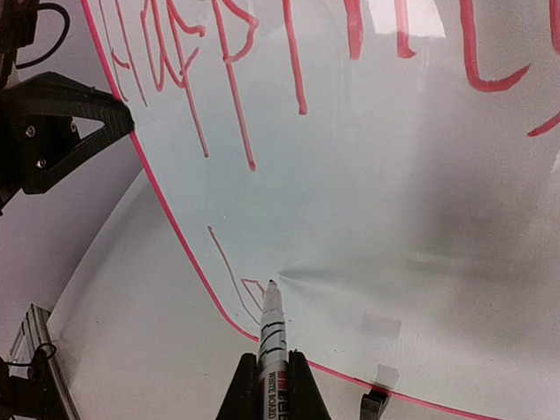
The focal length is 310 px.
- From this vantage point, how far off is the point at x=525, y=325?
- approximately 8.3cm
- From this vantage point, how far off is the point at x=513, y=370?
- approximately 9.8cm
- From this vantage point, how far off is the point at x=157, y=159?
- approximately 15.6cm
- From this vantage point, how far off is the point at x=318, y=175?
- approximately 10.1cm
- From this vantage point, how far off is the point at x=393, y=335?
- approximately 13.0cm
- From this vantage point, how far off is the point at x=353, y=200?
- approximately 9.9cm
